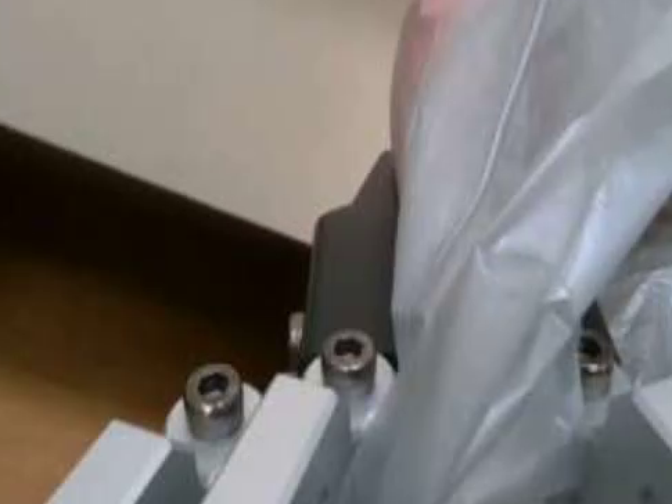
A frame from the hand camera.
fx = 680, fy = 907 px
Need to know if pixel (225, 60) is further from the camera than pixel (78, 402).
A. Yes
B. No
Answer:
B
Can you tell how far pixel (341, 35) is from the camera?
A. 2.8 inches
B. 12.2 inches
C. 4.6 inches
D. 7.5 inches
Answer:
B
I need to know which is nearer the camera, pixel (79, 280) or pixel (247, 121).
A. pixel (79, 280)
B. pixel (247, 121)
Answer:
B
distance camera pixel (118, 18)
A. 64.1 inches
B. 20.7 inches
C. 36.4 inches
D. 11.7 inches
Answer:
D
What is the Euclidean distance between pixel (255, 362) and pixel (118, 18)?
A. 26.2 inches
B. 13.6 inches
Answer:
B
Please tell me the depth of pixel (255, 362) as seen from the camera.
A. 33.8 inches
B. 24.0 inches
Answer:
B
